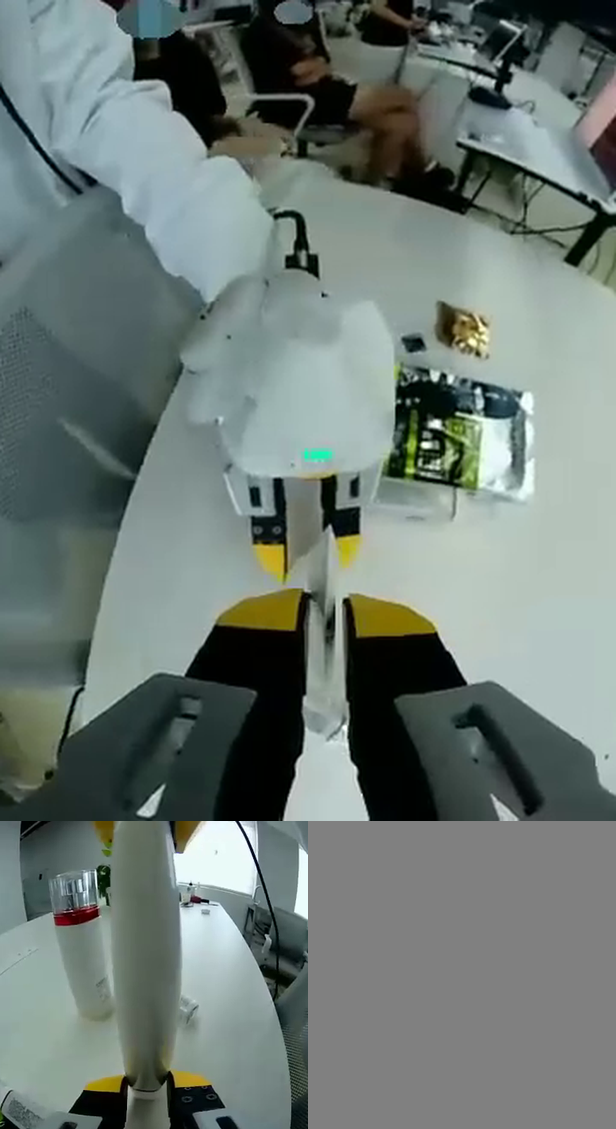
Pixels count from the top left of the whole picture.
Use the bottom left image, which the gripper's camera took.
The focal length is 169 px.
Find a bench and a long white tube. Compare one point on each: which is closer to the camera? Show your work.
Bench: at (4, 1018), depth ≈ 19.6 cm
Long white tube: at (145, 947), depth ≈ 5.4 cm
Depths: 5.4 < 19.6
Closer: long white tube
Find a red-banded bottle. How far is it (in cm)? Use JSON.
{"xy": [82, 947], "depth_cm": 14.1}
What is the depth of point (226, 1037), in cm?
17.8
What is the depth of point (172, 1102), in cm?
7.0
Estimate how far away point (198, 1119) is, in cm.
5.2
